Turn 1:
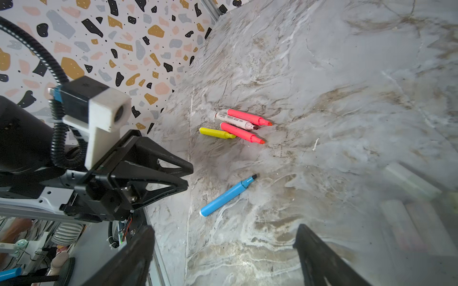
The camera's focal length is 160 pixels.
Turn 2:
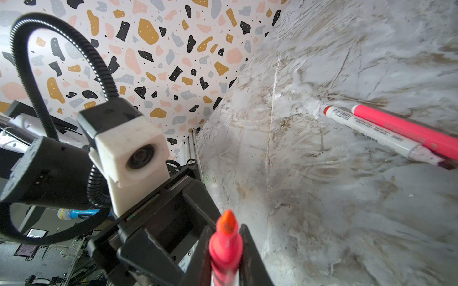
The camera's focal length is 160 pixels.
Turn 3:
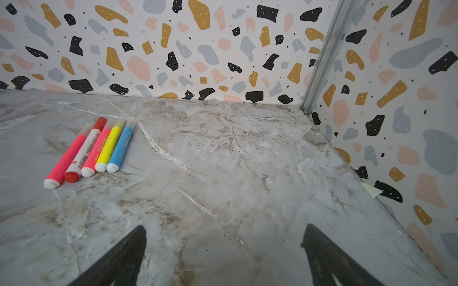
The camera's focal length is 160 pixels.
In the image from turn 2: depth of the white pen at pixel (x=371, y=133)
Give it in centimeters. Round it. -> Its depth is about 18 centimetres.
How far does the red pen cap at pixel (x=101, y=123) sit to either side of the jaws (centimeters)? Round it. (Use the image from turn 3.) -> Best guess: 24 centimetres left.
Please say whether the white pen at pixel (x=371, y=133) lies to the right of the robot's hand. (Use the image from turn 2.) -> Yes.
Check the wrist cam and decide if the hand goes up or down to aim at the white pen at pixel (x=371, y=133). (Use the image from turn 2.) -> Needs to go up.
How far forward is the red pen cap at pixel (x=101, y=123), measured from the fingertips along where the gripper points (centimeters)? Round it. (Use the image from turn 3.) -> Estimated 23 centimetres.
